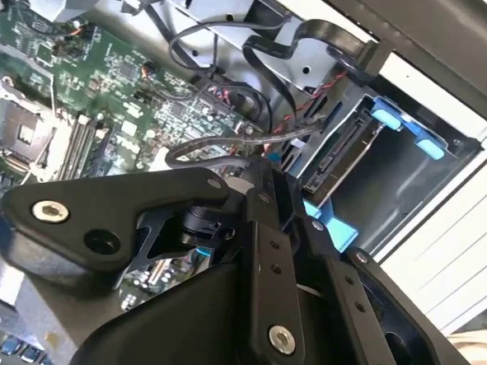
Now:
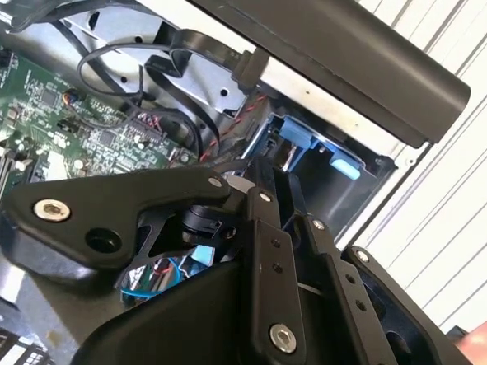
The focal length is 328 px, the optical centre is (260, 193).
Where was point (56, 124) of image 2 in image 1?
[132, 95]
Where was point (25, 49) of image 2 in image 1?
[106, 23]
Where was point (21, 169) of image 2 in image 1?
[101, 137]
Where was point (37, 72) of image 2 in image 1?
[117, 46]
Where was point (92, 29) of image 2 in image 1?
[188, 7]
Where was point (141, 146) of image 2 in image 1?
[210, 118]
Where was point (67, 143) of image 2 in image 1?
[140, 114]
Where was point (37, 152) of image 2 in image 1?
[113, 121]
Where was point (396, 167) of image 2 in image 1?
[482, 149]
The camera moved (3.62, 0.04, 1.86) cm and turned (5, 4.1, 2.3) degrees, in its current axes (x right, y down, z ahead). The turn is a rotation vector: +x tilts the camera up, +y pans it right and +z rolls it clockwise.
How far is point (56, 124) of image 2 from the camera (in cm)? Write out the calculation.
In image 1: (132, 95)
Lens distortion: small
Without the rotation = (132, 95) rotated by (-5, -4.1, -2.3) degrees = (104, 129)
Shift in x = 104 - 56 = 48 px
Pixels from centre = 104 - 260 = -156 px
Depth = (focal length * move right - pixels from centre * move ahead) / shift = (328 * 3.62 - (-156) * 1.86) / 48 = (1187.36 - (-290.16)) / 48 = 1477.52 / 48 = 30.8 cm
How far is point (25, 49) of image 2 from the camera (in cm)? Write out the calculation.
In image 1: (106, 23)
Lens distortion: small
Without the rotation = (106, 23) rotated by (-5, -4.1, -2.3) degrees = (77, 59)
Shift in x = 77 - 25 = 52 px
Pixels from centre = 77 - 260 = -183 px
Depth = (focal length * move right - pixels from centre * move ahead) / shift = (328 * 3.62 - (-183) * 1.86) / 52 = (1187.36 - (-340.38)) / 52 = 1527.74 / 52 = 29.4 cm
